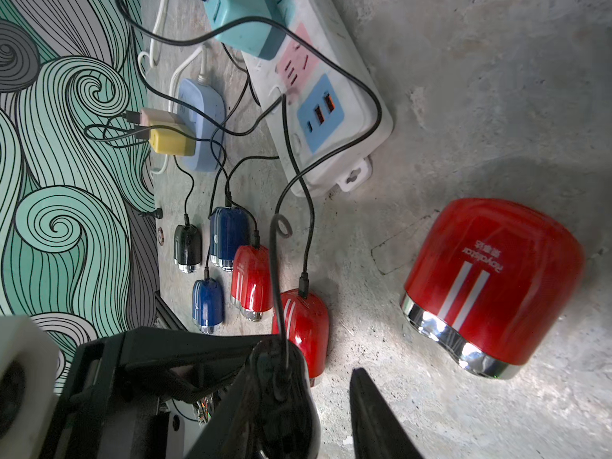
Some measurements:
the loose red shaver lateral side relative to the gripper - right
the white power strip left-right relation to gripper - right
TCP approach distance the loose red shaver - 2.4 centimeters
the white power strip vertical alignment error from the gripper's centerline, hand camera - up by 7.1 centimeters
